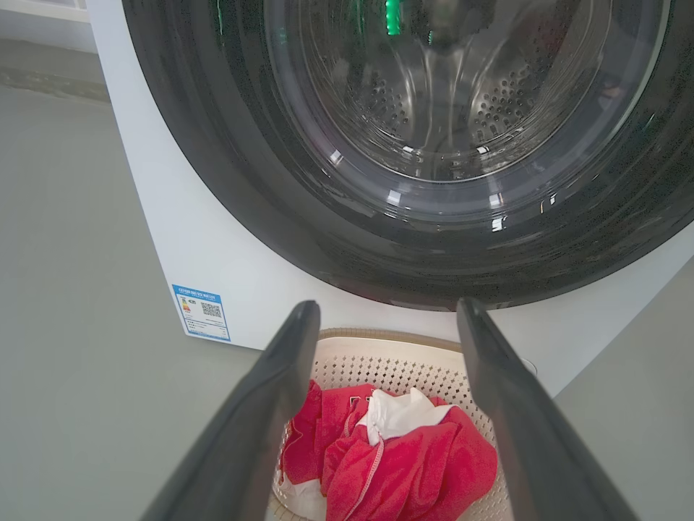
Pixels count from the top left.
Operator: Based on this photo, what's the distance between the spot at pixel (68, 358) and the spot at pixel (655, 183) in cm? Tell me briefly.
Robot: I'd say 78.4 cm.
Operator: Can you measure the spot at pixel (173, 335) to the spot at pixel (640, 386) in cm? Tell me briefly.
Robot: Best guess: 86.2 cm.
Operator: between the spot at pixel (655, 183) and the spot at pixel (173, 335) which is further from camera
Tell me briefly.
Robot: The spot at pixel (173, 335) is farther.
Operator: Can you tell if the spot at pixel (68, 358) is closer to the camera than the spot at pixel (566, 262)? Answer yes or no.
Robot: no
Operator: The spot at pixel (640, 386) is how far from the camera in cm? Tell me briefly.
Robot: 61.5 cm.
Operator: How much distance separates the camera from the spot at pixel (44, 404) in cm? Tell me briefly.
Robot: Its depth is about 52.6 cm.
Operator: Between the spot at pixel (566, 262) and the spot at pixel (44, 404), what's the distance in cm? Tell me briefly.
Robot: roughly 69.5 cm
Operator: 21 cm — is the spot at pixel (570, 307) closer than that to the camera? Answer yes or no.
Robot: no
